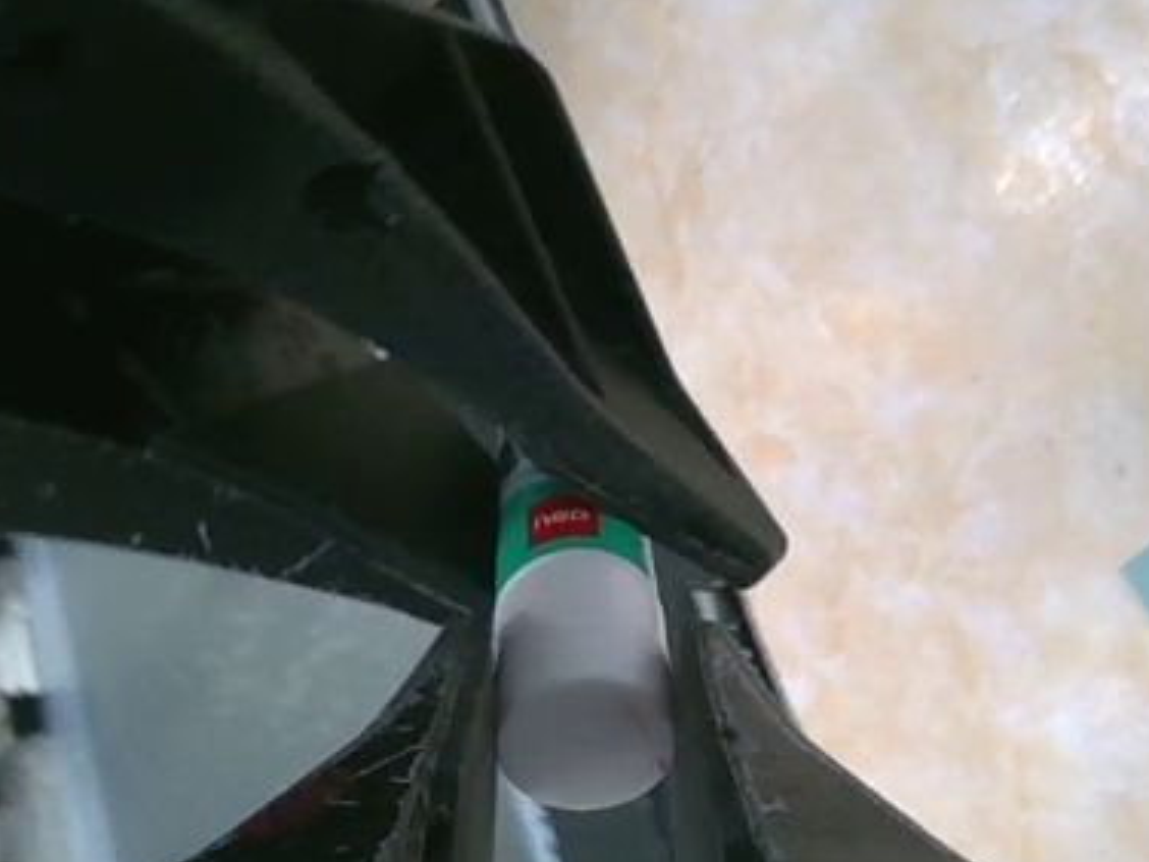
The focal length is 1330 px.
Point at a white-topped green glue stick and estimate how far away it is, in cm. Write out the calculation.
Pixel: (579, 625)
Edges: (497, 639), (662, 633)
Apparent span = sqrt((662 - 497)^2 + (639 - 633)^2) = 165 px
True span: about 1.8 cm
Distance = focal length * true span / apparent span = 1330 * 1.8 / 165 = 14.5 cm
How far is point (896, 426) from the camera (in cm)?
40.7
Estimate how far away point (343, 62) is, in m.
0.15
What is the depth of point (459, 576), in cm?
16.6
